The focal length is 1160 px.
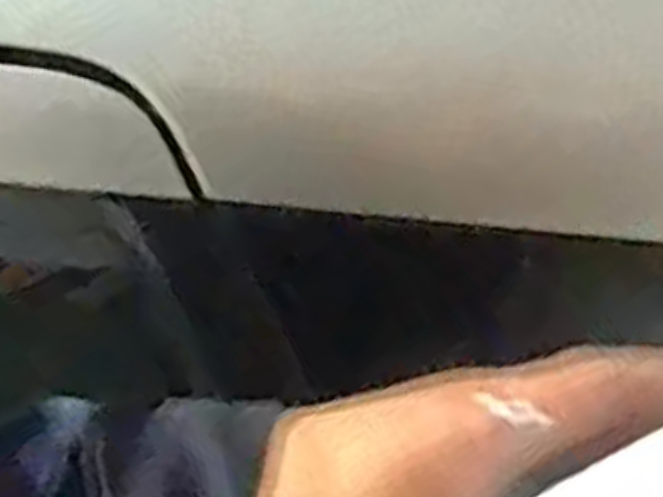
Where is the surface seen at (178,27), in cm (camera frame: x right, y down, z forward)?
(-7.3, -10.8, 60.3)

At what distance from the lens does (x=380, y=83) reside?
0.650 meters

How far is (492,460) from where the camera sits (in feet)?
1.166

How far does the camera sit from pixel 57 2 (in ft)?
1.946

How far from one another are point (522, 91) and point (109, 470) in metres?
0.363

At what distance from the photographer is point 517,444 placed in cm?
35.5

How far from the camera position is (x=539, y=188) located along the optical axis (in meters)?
0.702

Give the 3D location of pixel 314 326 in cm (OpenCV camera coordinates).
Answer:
(-0.7, 4.0, 59.9)

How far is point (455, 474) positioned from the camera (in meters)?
0.356

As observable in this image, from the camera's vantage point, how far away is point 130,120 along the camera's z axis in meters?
0.589

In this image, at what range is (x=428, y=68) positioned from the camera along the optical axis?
650 mm

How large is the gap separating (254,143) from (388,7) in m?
0.108

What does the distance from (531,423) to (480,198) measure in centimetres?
36.1

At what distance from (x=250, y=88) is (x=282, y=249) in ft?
0.319

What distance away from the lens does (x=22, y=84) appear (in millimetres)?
594

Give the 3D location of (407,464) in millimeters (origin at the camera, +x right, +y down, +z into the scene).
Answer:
(24, 67, 358)
